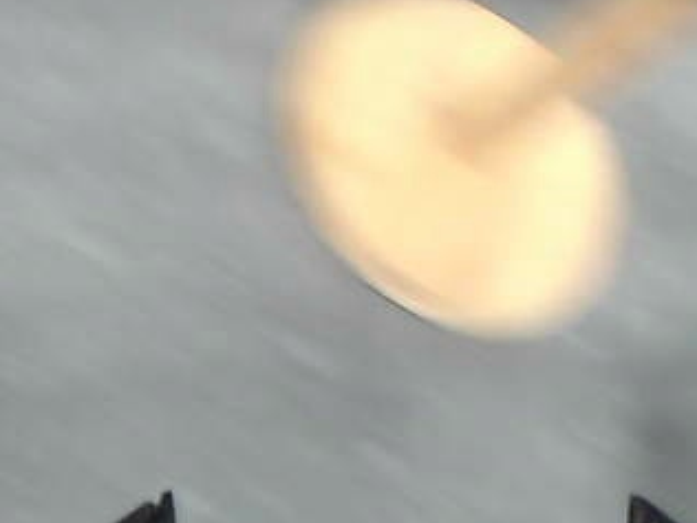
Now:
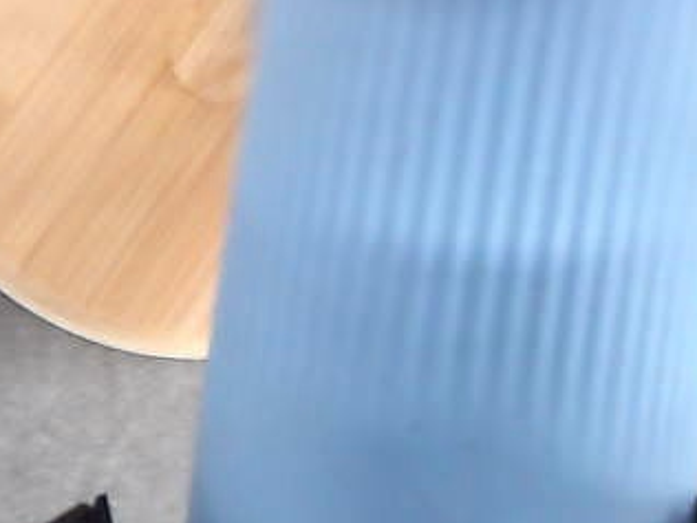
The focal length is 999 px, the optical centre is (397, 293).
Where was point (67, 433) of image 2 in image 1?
[409, 374]
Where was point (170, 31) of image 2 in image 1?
[449, 127]
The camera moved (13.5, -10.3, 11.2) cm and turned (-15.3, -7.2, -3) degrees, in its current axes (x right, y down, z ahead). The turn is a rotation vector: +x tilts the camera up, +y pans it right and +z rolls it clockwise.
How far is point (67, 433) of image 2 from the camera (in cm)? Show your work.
Match in image 1: (409, 374)
Lens distortion: small
Without the rotation = (409, 374) rotated by (15.3, 7.2, 3) degrees = (540, 108)
Shift in x = 540 - 67 = 473 px
Pixels from centre = 540 - 397 = 143 px
Depth = (focal length * move right - pixels from centre * move ahead) / shift = (999 * 13.5 - 143 * 11.2) / 473 = (13486.5 - 1601.6) / 473 = 11884.9 / 473 = 25.1 cm
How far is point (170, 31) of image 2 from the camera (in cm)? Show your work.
Match in image 1: (449, 127)
Lens distortion: small
Without the rotation = (449, 127) rotated by (15.3, 7.2, 3) degrees = (604, -166)
Shift in x = 604 - 170 = 434 px
Pixels from centre = 604 - 397 = 207 px
Depth = (focal length * move right - pixels from centre * move ahead) / shift = (999 * 13.5 - 207 * 11.2) / 434 = (13486.5 - 2318.4) / 434 = 11168.1 / 434 = 25.7 cm
